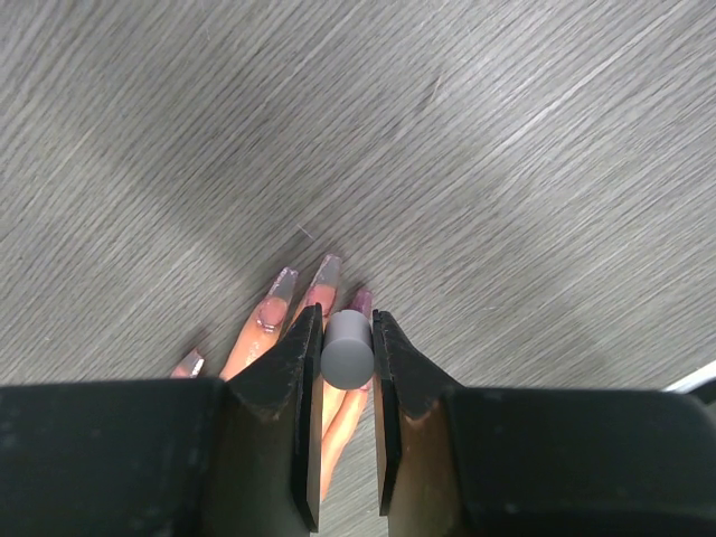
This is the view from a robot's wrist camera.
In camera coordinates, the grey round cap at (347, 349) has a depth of 0.125 metres.
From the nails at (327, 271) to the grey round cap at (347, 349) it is 0.048 metres.
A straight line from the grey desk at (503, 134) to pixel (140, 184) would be 0.134 metres long.
